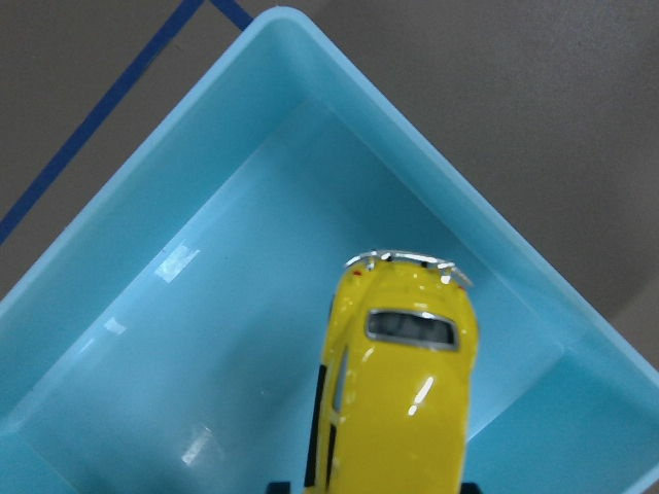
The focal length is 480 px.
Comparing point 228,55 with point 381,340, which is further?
point 228,55

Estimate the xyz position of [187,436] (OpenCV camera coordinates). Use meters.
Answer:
(-0.095, 0.128, 0.318)

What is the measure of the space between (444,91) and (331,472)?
230 mm

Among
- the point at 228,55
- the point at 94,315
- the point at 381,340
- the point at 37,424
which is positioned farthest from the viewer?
the point at 37,424

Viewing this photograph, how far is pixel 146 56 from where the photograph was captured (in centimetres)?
29.6

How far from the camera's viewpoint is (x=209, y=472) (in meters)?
0.32

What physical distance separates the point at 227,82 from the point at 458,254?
0.17 meters

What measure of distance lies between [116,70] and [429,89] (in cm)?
19.5

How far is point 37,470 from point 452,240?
0.31 m

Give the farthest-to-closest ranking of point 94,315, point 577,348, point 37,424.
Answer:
point 37,424 > point 94,315 > point 577,348

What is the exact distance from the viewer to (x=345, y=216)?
29.7 centimetres

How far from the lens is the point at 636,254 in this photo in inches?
11.35

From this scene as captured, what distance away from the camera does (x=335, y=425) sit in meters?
0.14

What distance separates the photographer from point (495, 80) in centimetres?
28.5

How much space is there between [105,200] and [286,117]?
0.13 m

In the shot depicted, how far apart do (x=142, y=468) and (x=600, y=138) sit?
363 mm

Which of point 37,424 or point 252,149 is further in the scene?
point 37,424

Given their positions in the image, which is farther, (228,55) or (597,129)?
(597,129)

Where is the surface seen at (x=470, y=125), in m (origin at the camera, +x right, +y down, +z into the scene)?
(0.085, -0.073, 0.288)

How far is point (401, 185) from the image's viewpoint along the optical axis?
291 millimetres

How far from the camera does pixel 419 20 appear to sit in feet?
0.93

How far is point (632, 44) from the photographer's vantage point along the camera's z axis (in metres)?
0.28

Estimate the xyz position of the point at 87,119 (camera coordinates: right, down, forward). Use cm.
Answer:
(-15.5, -8.0, 30.2)
